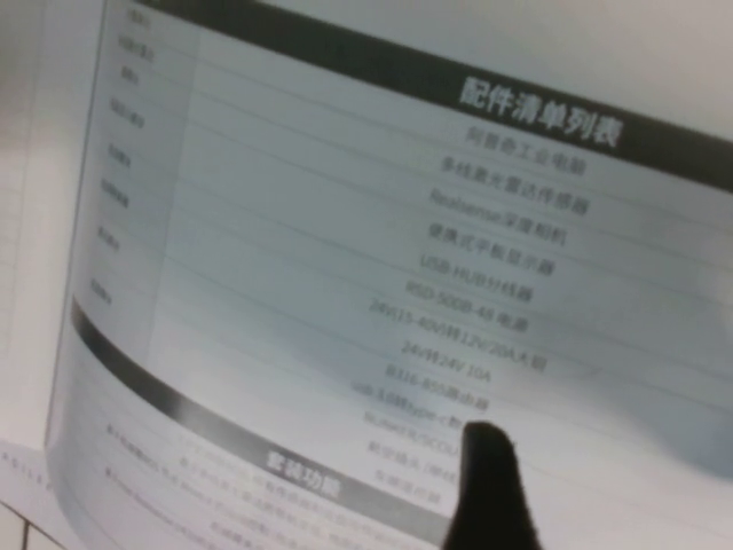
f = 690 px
Input: What depth would a depth sensor at the camera report for the spot at pixel <649, 219>? (Unit: centimeters) No need to be exact.
Output: around 10 centimeters
Input: Which object, the spot at pixel <107, 143> or the text table at <481, 229>, has more distance to the camera?
Output: the spot at pixel <107, 143>
Input: Which is nearer to the camera, would you say: the spot at pixel <517, 276> or the spot at pixel <104, 243>?
Output: the spot at pixel <517, 276>
Input: Estimate how far from the lens the spot at pixel <657, 270> is. (Unit: centimeters) No need to be exact.
Output: around 10 centimeters
Input: Who's closer to the camera, the spot at pixel <318, 442> or the spot at pixel <91, 163>?
Output: the spot at pixel <318, 442>
Input: How far off is the text table at <481, 229> from the spot at pixel <107, 143>? (Unit: centimeters) No need to be exact.
Output: around 8 centimeters
